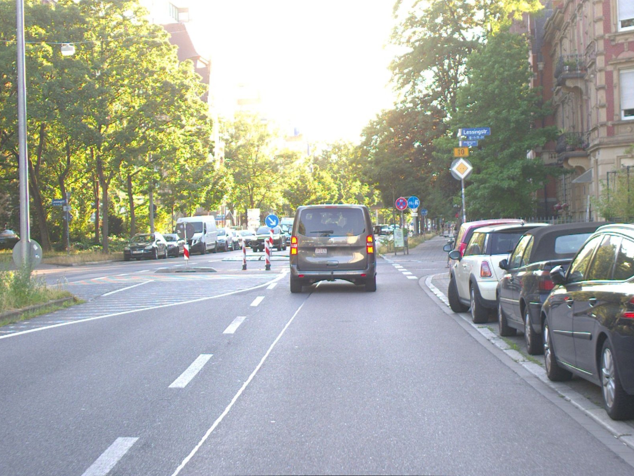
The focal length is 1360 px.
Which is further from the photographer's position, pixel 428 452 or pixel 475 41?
pixel 475 41

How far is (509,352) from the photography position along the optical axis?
16.3 meters

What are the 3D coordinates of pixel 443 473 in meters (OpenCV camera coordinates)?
(0.79, 1.46, 8.45)

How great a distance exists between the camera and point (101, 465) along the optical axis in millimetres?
8783

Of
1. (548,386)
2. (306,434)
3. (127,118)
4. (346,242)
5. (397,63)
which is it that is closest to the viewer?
(306,434)

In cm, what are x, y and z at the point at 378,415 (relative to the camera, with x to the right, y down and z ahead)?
(49, 142, 1091)

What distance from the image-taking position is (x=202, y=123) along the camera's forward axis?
7883 centimetres

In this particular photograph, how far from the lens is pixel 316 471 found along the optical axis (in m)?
8.53

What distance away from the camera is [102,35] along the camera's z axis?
222 ft

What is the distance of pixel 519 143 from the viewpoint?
67944 mm

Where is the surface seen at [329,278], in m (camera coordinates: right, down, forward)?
(0.25, 0.82, 28.08)

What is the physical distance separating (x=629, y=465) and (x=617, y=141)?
159ft

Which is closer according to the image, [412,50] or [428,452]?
[428,452]

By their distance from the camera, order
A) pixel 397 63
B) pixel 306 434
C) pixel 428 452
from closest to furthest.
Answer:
pixel 428 452 → pixel 306 434 → pixel 397 63

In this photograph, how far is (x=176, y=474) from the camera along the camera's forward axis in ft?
27.9

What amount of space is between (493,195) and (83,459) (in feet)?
190

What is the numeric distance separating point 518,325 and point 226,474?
9623 millimetres

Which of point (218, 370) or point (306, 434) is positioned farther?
point (218, 370)

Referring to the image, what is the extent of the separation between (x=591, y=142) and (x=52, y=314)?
46181mm

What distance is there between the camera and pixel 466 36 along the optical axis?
72591 millimetres

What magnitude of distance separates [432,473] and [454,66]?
66.7 metres

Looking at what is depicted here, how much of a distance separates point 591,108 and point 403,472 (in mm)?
60844

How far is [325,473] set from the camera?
8432 millimetres
